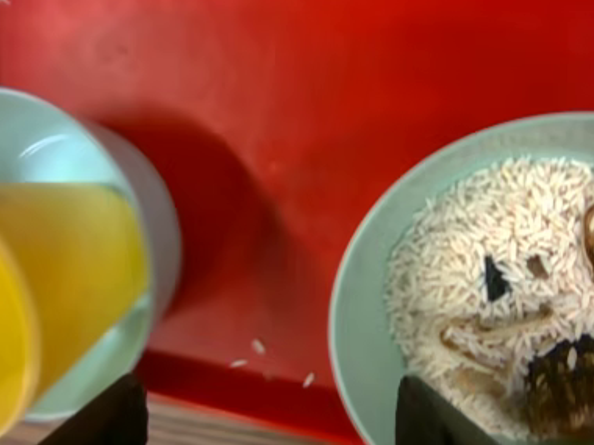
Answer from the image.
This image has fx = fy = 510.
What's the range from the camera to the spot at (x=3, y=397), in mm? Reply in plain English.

The spot at (x=3, y=397) has a depth from the camera of 148 millimetres.

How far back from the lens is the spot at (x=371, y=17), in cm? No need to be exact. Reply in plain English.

The estimated depth of the spot at (x=371, y=17) from the camera is 18 centimetres.

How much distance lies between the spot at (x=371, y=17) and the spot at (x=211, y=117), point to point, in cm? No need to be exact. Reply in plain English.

From the spot at (x=371, y=17) to the spot at (x=211, y=117) it is 7 centimetres.

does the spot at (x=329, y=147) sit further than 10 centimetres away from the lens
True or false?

True

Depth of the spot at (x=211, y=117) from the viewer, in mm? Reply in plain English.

Measured from the camera, the spot at (x=211, y=117) is 197 millimetres away.

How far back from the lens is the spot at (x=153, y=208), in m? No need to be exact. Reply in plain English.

Seen from the camera, the spot at (x=153, y=208) lies at a depth of 0.17 metres.

